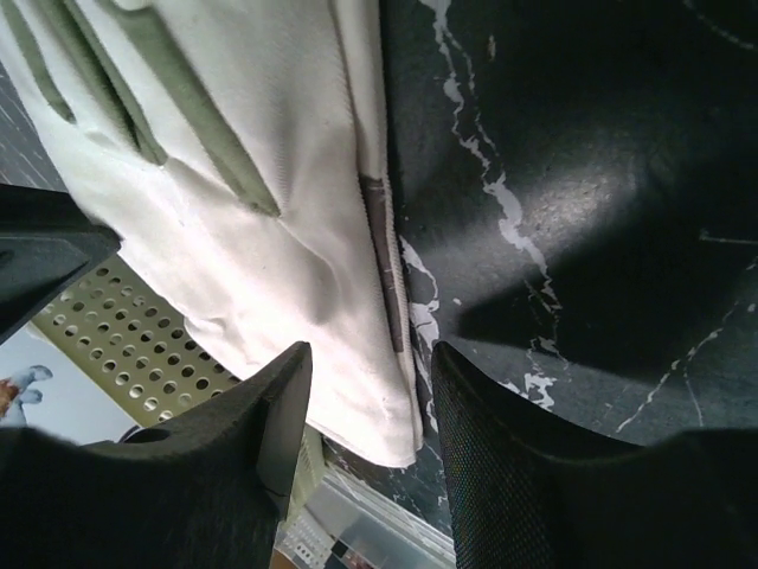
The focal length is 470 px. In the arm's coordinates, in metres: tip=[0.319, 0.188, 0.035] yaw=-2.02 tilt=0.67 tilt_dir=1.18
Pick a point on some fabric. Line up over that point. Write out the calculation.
Fabric: at (262, 277)
Where the gripper would land: (380, 341)
Gap right in the image ≈ -0.039 m
Gap up in the image ≈ 0.016 m
Image right, in the arm's axes = (cos(yaw), sin(yaw)) = (cos(-2.02), sin(-2.02)) = (-0.434, -0.901)
Image up, in the arm's axes = (-sin(yaw), cos(yaw)) = (0.901, -0.434)
Move = gap right × image right + gap up × image up = -0.039 × (-0.434, -0.901) + 0.016 × (0.901, -0.434) = (0.031, 0.028) m
Goal = tip + move = (0.319, 0.188) + (0.031, 0.028) = (0.350, 0.216) m
Distance to move = √(0.031² + 0.028²) = 0.042 m
Lined up already (within 0.02 m)? 0.042 ≥ 0.02, so no
